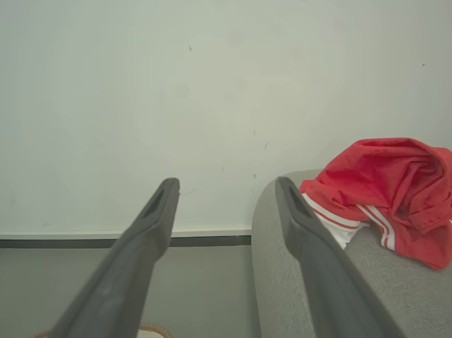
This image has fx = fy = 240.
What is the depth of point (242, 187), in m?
0.70
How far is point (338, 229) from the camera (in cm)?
30.4
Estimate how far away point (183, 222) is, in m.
0.76
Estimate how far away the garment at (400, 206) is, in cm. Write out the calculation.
True size ~ 16.9 cm
Edges: (353, 144), (446, 265)
Size in the image = sqrt((446 - 353)**2 + (265 - 144)**2) = 153 px
Distance = focal length * true size / size in the image = 240 * 16.9 / 153 = 26.5 cm
